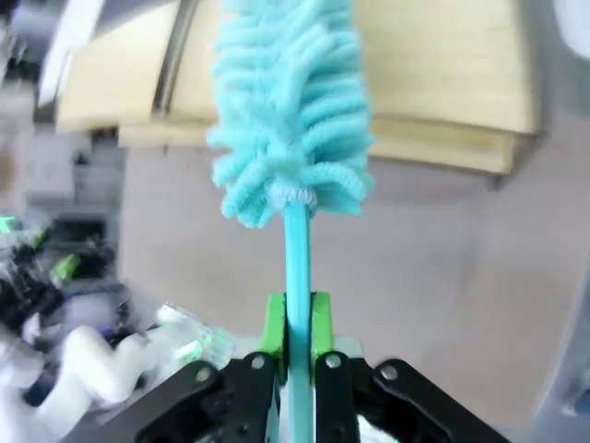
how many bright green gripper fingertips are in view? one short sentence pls There are two bright green fingertips.
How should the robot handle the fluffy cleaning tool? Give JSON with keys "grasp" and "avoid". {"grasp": "hold it firmly by the handle", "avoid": "crushing or snagging the soft strands"}
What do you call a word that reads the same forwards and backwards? A palindrome
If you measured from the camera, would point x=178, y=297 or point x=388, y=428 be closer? point x=388, y=428
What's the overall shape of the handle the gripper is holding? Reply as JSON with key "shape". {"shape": "long, thin and straight"}
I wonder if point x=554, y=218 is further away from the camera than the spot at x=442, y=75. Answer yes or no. yes
